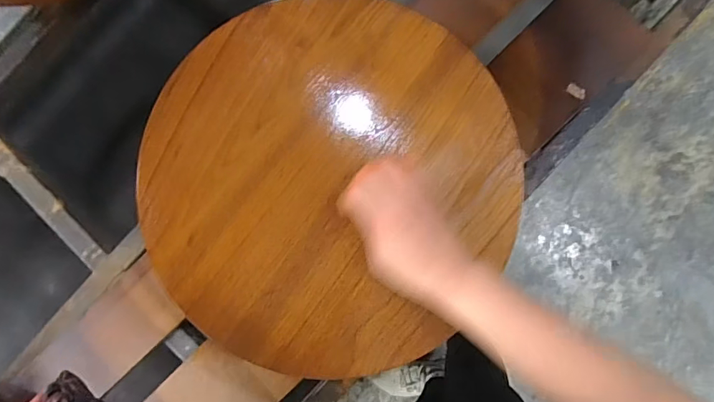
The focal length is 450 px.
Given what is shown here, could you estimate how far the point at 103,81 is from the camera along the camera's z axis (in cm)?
95.0

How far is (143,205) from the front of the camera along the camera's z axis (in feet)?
1.616

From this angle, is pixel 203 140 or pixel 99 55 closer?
pixel 203 140

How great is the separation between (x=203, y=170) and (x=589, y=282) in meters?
1.134

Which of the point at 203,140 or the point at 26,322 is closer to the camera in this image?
the point at 203,140

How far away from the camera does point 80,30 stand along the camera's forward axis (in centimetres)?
90.4

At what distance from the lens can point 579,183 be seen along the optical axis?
1.253 m

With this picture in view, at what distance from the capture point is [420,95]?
0.484 meters

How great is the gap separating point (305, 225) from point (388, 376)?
34.83 inches

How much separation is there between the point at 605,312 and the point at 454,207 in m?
0.997

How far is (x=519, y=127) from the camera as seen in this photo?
0.558 metres

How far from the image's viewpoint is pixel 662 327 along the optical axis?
120.8cm

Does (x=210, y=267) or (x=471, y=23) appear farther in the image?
(x=471, y=23)

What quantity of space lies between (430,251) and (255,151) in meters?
0.221

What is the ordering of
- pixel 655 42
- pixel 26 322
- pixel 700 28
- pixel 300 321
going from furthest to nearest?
1. pixel 700 28
2. pixel 26 322
3. pixel 655 42
4. pixel 300 321

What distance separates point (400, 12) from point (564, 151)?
266 mm

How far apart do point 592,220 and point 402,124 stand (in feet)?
3.214

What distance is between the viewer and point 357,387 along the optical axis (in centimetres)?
127.0

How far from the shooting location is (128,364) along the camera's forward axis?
561 millimetres

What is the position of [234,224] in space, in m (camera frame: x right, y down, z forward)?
(-0.134, 0.026, 0.487)

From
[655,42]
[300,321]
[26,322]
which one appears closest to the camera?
[300,321]

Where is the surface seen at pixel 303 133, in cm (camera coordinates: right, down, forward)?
(-5.9, -7.3, 48.7)

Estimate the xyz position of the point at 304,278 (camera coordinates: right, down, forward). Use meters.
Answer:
(-0.056, 0.084, 0.479)
